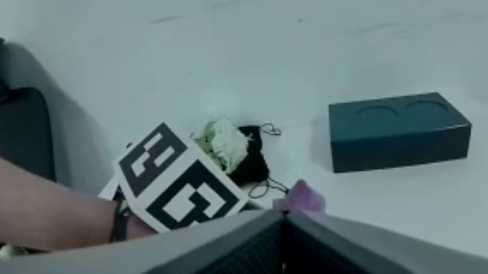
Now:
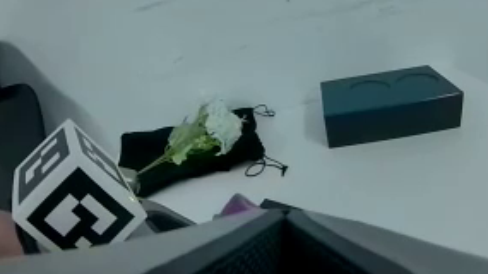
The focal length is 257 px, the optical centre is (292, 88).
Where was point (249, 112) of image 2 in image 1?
[255, 130]
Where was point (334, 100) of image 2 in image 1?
[342, 124]
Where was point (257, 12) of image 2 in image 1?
[269, 32]
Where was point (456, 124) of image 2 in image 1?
[462, 155]
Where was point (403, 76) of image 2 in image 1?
[412, 102]
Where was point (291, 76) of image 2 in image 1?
[300, 96]
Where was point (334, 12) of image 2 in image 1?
[346, 35]
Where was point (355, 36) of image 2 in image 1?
[365, 60]
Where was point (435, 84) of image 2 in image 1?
[444, 113]
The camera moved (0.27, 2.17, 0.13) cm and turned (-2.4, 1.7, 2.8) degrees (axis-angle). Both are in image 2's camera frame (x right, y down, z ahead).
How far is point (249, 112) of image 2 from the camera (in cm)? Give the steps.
In image 1: (255, 130)
Lens distortion: small
Corrected for the turn = (255, 130) rotated by (2.4, -1.7, -2.8) degrees = (249, 121)
Shift in y = 121 - 112 = 9 px, too small to triangulate
Depth by eye ≈ 56.5 cm
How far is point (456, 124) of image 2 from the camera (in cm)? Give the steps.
In image 1: (462, 155)
Lens distortion: too large to triangulate
Depth by eye ≈ 40.7 cm
